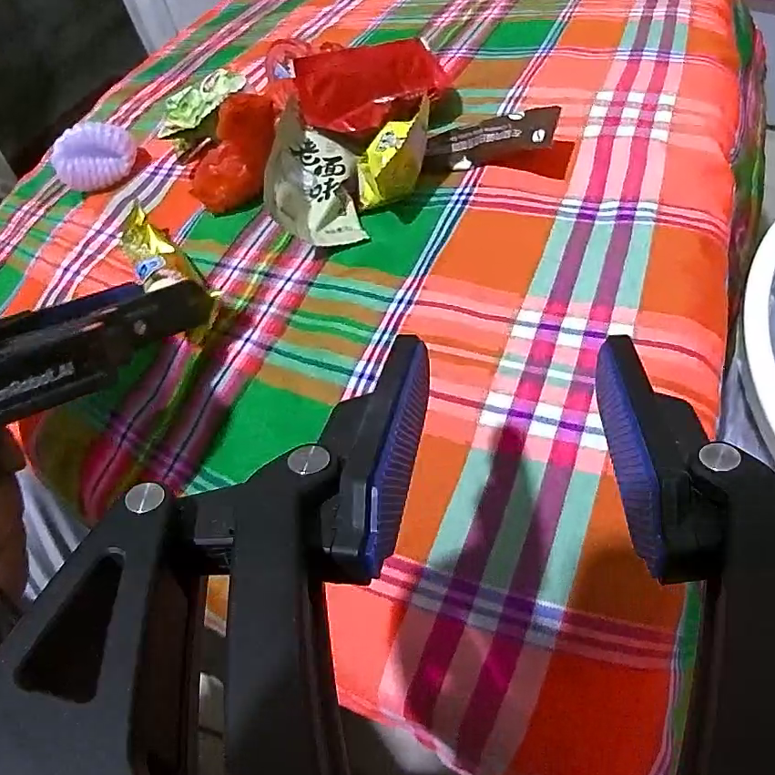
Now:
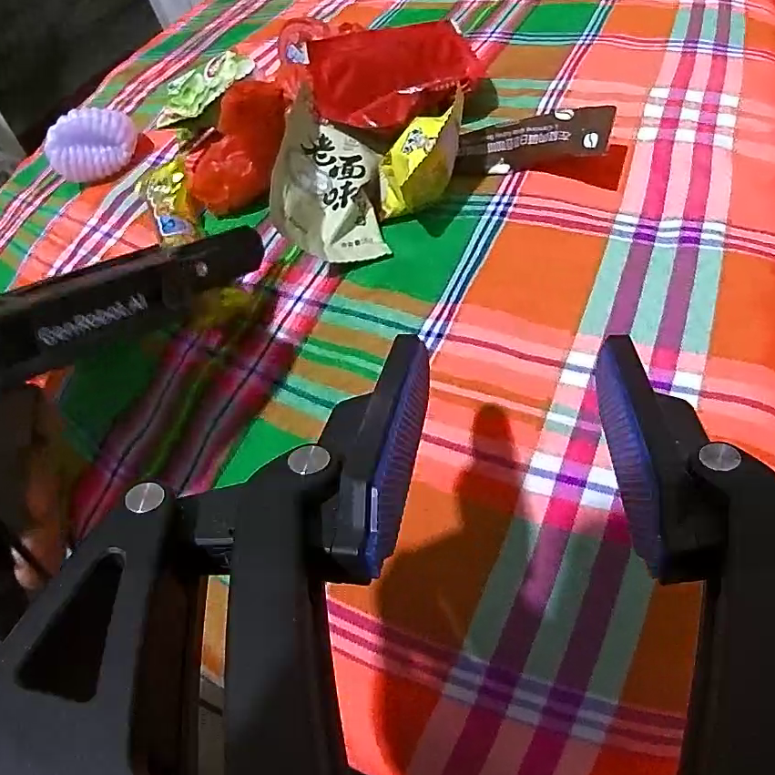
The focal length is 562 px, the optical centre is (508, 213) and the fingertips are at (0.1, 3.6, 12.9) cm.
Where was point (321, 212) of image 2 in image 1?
[307, 204]
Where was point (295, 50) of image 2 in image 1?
[281, 68]
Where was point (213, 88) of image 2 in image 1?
[209, 102]
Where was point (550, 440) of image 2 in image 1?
[502, 382]
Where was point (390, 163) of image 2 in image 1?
[366, 161]
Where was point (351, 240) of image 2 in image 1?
[333, 228]
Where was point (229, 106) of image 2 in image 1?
[225, 115]
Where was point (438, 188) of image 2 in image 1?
[409, 182]
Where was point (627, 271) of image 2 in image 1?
[570, 245]
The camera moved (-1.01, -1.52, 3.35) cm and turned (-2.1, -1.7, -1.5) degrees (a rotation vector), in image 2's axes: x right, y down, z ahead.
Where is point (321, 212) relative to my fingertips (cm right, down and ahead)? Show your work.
In image 1: (307, 204)
Lens distortion: small
Corrected for the turn = (307, 204) rotated by (2.1, 1.7, 1.5) degrees = (326, 179)
Disparity in y = 179 - 212 = -33 px
Pixels from centre = 179 - 213 = -34 px
Depth = (focal length × move down - pixels from centre × move ahead) / disparity = (562 × (-1.52) - (-34) × 3.35) / (-33) = (-854.24 - (-113.9)) / (-33) = -740.34 / (-33) = 22.4 cm
Right of the camera ≈ -7.8 cm
Down from the camera ≈ 0.0 cm
From the fingertips = (right, down, depth) - fingertips = (-7.8, 0.0, 22.4) - (0.1, 3.6, 12.9) = (-7.9, -3.6, 9.5) cm
Is that point where the fingertips would close? no
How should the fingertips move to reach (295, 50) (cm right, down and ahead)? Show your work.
In image 1: (281, 68)
Lens distortion: too large to triangulate
Estimated depth ≈ 31.6 cm
Right of the camera ≈ -13.0 cm
Down from the camera ≈ -10.0 cm
From the fingertips = (right, down, depth) - fingertips = (-13.0, -10.0, 31.6) - (0.1, 3.6, 12.9) = (-13.1, -13.6, 18.7) cm
Is that point where the fingertips would close? no
